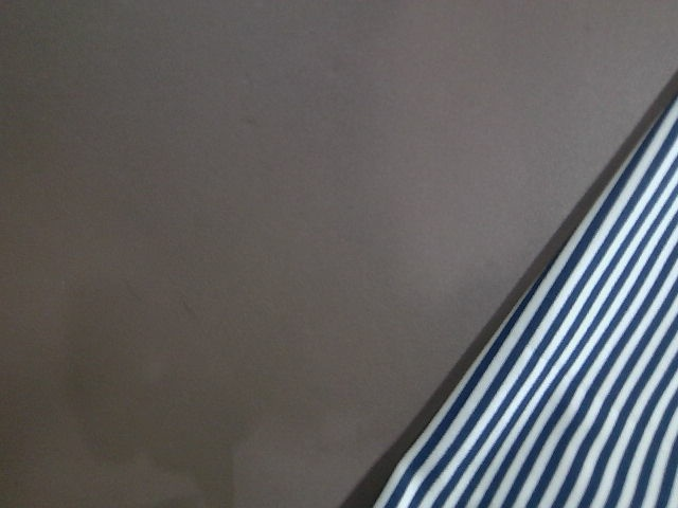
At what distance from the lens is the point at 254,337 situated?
16.4cm

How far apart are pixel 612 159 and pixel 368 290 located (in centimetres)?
9.6

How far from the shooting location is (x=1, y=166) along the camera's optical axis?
6.64 inches

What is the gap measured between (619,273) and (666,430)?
52mm

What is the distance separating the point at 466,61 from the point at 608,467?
5.60 inches

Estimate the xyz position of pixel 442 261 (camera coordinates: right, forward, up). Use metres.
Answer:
(0.035, 0.167, -0.002)

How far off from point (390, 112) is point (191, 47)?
7.4 centimetres

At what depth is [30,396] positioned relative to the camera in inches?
6.39

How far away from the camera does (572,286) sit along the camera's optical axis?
0.16m

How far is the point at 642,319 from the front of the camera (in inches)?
6.28

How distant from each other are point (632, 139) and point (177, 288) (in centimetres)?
16.5

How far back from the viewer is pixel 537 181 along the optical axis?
0.556 ft

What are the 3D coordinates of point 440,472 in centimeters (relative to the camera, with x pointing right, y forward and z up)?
(3.2, 15.6, -6.9)

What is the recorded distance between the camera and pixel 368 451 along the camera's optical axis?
0.16 metres

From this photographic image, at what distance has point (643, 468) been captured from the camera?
155 millimetres

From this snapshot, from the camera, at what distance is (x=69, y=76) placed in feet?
0.56

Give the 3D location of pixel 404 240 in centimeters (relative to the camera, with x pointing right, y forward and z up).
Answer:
(2.2, 16.8, 0.5)
